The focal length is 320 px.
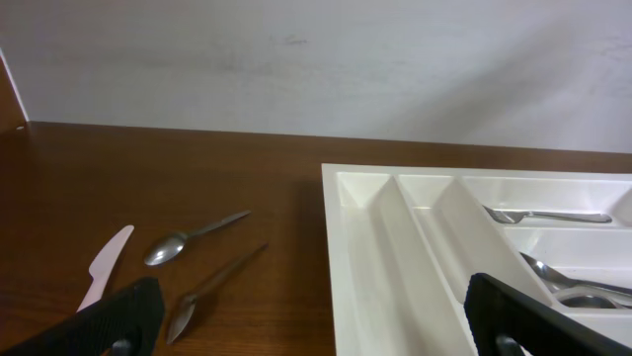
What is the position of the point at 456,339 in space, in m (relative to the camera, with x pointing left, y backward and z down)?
(-0.106, -0.241, 0.122)

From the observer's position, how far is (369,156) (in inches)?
21.98

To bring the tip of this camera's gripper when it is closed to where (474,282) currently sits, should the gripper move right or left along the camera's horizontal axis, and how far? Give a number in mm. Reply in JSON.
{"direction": "right", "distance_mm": 46}

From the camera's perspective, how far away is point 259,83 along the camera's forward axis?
1.865ft

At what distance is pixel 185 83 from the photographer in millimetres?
569

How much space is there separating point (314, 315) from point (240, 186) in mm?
232

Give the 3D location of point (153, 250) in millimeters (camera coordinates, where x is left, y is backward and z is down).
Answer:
(167, -324, 73)

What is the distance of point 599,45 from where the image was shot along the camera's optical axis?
53.5 centimetres

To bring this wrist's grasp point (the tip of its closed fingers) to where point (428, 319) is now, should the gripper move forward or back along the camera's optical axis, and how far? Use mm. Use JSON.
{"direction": "forward", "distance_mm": 185}

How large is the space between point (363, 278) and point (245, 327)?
126 millimetres

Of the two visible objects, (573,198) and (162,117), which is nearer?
(573,198)

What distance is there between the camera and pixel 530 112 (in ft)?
1.947

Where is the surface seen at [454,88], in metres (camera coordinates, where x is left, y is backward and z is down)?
(-0.246, -0.572, -0.161)

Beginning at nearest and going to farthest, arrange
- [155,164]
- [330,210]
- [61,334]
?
[61,334]
[330,210]
[155,164]

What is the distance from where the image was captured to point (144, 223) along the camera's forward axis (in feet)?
1.233

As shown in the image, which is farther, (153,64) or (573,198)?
(153,64)

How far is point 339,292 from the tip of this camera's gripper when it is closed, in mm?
157

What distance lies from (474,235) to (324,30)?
0.387 metres

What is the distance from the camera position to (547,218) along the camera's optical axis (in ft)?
1.377

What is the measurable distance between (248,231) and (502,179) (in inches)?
12.85

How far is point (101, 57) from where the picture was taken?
549 millimetres

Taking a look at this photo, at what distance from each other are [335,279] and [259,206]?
0.636 ft

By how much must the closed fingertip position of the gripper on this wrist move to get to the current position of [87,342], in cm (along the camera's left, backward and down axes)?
(4.6, 3.0, 0.0)

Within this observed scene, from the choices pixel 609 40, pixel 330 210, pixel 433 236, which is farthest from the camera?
pixel 609 40

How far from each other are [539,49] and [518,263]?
436 mm

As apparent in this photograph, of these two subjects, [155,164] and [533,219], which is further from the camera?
[155,164]

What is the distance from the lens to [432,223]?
410mm
